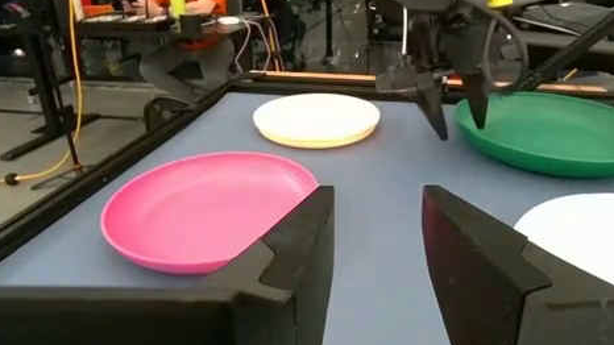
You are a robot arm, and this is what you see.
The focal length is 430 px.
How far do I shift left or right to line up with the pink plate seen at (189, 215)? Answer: left 154 mm
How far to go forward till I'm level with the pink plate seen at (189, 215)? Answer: 261 mm
